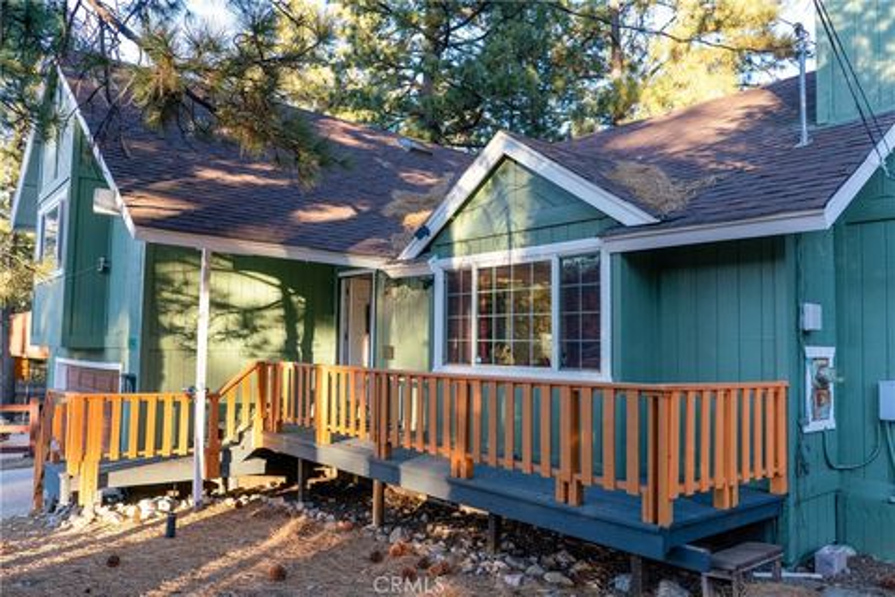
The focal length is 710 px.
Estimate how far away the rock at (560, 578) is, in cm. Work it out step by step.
Edge pixels: (543, 575), (573, 581)
Actual size ≈ 22.8 cm
Size in pixels = sqrt((573 - 543)^2 + (581 - 575)^2) = 31 px
Distance from the camera = focal length * actual size / size in pixels = 710 * 22.8 / 31 = 522.2 cm
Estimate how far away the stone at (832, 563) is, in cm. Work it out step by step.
Edge pixels: (814, 554), (856, 554)
Actual size ≈ 31.9 cm
Size in pixels = 856 - 814 = 42 px
Distance from the camera = focal length * actual size / size in pixels = 710 * 31.9 / 42 = 539.3 cm
